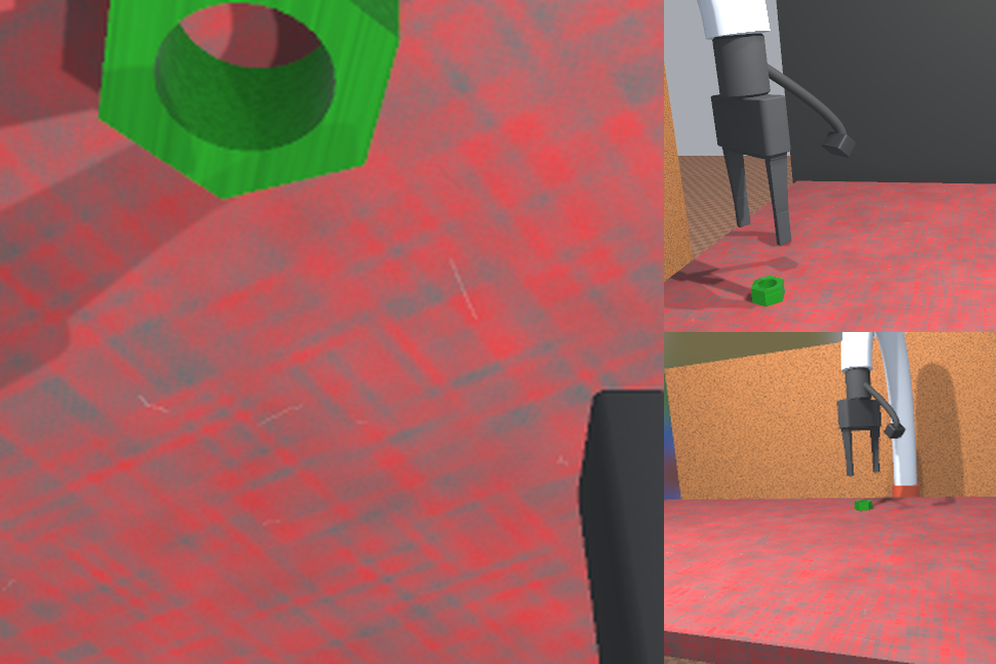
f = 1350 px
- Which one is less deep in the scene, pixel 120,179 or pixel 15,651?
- Pixel 120,179
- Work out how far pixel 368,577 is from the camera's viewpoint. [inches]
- Approx. 12.0 inches
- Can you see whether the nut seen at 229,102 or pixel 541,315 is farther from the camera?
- Pixel 541,315
